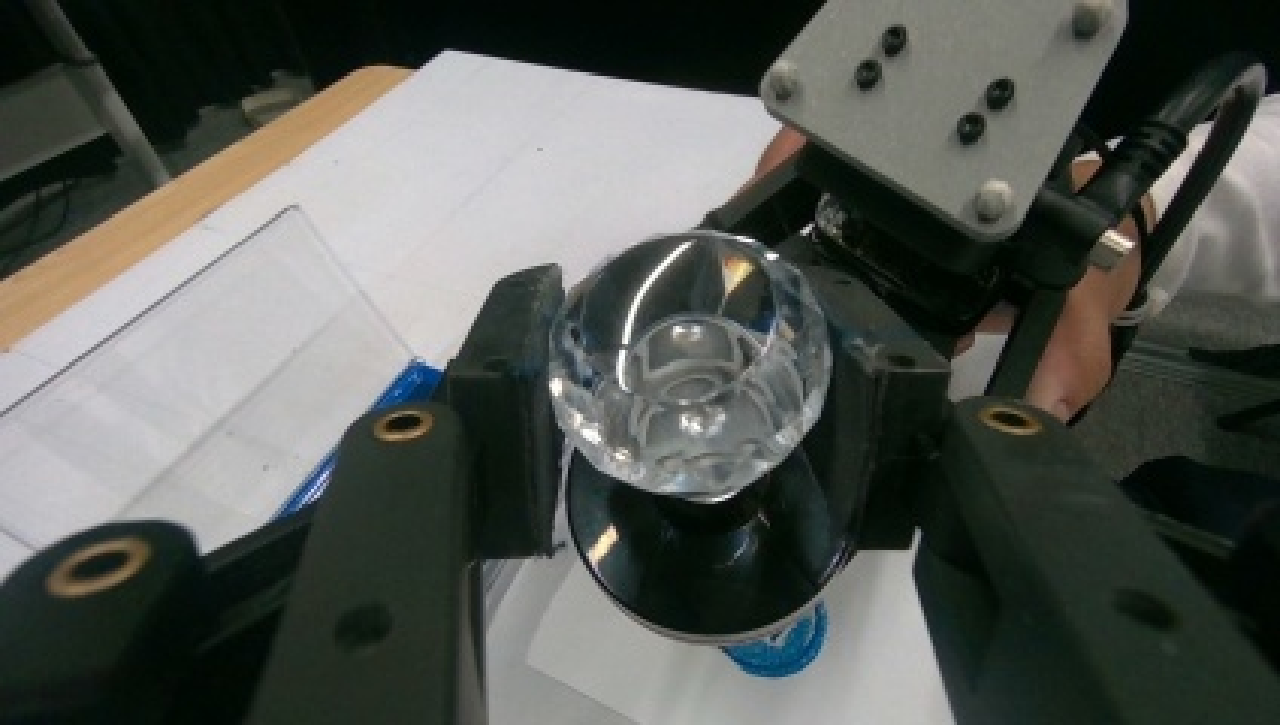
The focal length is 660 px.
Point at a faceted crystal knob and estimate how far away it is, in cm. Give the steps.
Position in the image: (689, 351)
Edges: (590, 461), (787, 264)
Span in pixels = √((787 - 590)² + (461 - 264)²) = 279 px
Physical span ≈ 4.1 cm
Distance from the camera = focal length · physical span / span in pixels = 660 · 4.1 / 279 = 9.7 cm
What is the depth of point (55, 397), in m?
0.20
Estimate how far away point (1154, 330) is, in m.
1.25
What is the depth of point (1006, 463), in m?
0.07
